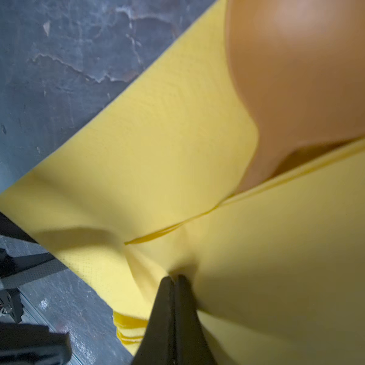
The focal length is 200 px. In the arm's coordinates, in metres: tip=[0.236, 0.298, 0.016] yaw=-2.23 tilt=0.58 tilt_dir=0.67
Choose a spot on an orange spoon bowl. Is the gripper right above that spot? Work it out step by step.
Orange spoon bowl: pixel (331, 72)
Where the gripper would land: (174, 288)
Offset right in the image ≈ 0.042 m
Offset up in the image ≈ 0.084 m
Image right, in the arm's axes = (cos(yaw), sin(yaw)) = (cos(-2.23), sin(-2.23)) = (-0.612, -0.790)
Image up, in the arm's axes = (-sin(yaw), cos(yaw)) = (0.790, -0.612)
Move = offset right · image right + offset up · image up = 0.042 · (-0.612, -0.790) + 0.084 · (0.790, -0.612) = (0.041, -0.085) m
New position = tip + move = (0.236, 0.298) + (0.041, -0.085) = (0.277, 0.213) m
Distance to move = √(0.041² + (-0.085)²) = 0.094 m
Lined up (within 0.02 m)? 0.094 ≥ 0.02, so no
